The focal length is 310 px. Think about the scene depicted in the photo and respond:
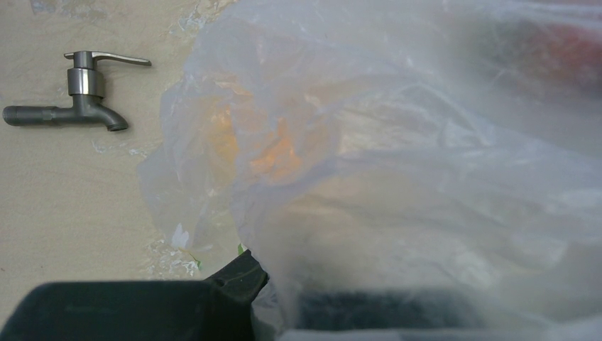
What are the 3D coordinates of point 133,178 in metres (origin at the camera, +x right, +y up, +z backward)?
(-0.177, -0.006, -0.311)

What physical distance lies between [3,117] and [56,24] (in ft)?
0.357

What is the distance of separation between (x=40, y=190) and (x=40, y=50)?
14.3 cm

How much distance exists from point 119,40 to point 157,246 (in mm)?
221

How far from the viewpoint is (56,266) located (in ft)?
0.975

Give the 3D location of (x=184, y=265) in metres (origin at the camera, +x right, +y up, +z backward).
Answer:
(-0.124, -0.095, -0.312)

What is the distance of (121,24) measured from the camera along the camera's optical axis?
1.055ft

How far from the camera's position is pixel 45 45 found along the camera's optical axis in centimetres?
31.1

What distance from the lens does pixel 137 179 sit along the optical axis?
0.312 metres

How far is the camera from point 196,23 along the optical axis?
0.331 metres

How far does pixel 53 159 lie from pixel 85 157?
30mm

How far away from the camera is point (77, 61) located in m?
0.290

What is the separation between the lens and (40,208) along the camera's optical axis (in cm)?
29.9

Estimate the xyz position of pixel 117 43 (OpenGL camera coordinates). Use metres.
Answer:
(-0.200, 0.137, -0.320)

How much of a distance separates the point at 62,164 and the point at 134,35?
15.3 cm

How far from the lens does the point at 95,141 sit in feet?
1.016

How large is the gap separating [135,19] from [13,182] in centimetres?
20.6

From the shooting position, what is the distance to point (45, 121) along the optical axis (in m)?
0.293
